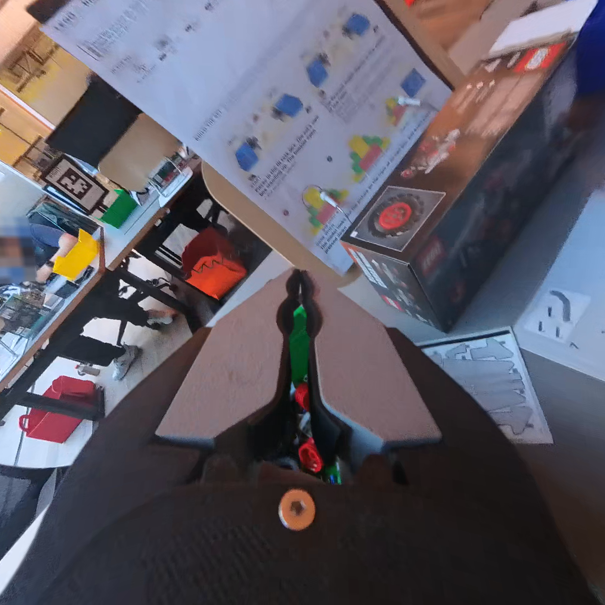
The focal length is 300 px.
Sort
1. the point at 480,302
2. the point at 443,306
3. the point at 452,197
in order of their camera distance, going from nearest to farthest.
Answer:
the point at 452,197 → the point at 443,306 → the point at 480,302

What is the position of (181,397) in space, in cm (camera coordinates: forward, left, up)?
(7.3, 2.9, -2.3)

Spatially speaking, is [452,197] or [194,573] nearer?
[194,573]

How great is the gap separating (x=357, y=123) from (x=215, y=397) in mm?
394

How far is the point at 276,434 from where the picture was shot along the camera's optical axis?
0.077 meters

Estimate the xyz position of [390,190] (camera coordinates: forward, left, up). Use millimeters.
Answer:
(311, -92, 116)

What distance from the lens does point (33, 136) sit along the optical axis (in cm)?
478.7

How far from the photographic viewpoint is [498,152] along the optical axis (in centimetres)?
26.5

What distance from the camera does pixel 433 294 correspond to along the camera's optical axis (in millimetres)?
293

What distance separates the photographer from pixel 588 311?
0.282 metres

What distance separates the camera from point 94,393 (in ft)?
7.933

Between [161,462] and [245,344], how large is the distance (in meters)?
0.037

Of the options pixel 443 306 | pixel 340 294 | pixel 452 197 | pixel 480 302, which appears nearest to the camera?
pixel 340 294

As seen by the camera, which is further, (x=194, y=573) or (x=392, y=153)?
(x=392, y=153)

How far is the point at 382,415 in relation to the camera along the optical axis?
0.070m

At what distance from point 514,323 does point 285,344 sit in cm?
31.5

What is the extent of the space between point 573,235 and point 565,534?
0.266 metres

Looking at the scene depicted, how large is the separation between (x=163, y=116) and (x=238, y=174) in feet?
0.331

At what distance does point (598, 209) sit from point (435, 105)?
0.223 meters

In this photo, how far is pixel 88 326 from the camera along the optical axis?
9.911ft

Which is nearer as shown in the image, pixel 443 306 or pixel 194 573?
pixel 194 573

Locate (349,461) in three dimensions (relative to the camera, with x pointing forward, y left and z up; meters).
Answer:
(0.073, -0.012, -0.039)

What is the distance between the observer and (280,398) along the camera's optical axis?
74 mm
